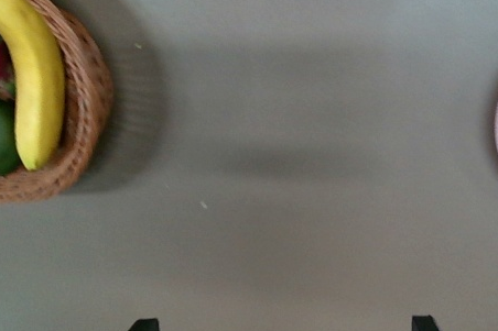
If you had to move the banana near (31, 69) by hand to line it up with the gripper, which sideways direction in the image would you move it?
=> right
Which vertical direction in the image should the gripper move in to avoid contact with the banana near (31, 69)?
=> down
